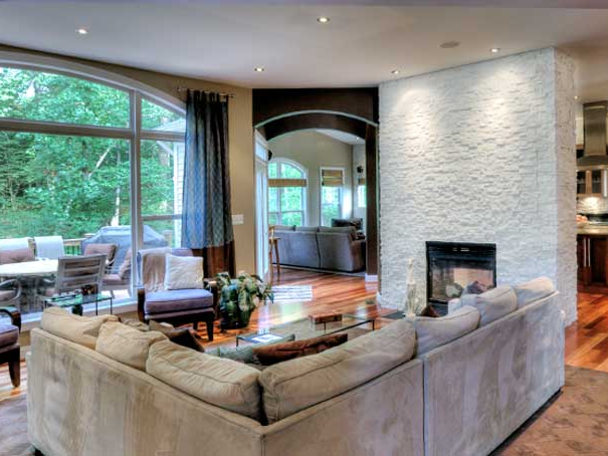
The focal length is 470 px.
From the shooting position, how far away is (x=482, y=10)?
3738 mm

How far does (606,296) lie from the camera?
6.64 meters

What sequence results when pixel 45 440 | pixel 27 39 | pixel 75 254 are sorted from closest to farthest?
pixel 45 440
pixel 27 39
pixel 75 254

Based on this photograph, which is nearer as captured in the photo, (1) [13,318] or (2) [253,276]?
(1) [13,318]

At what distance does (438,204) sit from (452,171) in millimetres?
438

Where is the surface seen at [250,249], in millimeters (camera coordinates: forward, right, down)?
(6644, -751, 304)

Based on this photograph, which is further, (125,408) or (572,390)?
(572,390)

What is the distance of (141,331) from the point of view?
2293 millimetres

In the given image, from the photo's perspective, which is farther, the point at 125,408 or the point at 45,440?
the point at 45,440

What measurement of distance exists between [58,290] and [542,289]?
4.23 m

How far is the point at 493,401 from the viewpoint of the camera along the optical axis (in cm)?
262

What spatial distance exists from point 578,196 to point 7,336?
9.99 metres

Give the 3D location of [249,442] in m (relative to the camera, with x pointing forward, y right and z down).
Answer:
(1.50, -0.17, 0.68)

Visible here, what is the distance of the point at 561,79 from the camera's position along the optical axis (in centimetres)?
496

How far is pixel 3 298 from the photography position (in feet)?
15.0

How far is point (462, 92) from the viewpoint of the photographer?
18.1 feet

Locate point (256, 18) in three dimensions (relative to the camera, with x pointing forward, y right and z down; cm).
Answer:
(387, -39, -172)

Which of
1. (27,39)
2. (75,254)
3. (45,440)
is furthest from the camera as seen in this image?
(75,254)

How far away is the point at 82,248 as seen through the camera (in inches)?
206

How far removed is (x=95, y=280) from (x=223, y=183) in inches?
79.0

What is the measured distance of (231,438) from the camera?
61.4 inches

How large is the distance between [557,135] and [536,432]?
10.7 feet

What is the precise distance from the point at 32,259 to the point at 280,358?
3.97 metres
